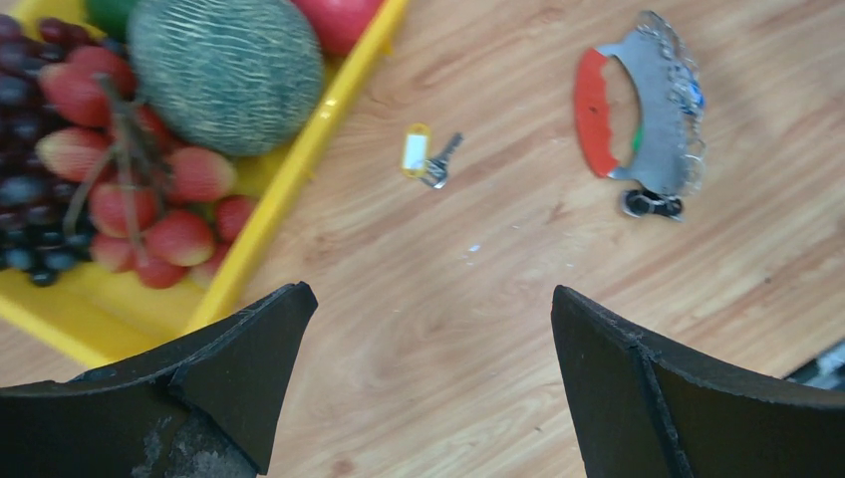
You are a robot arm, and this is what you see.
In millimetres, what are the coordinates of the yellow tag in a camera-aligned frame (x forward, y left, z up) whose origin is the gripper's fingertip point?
(214, 9, 107)
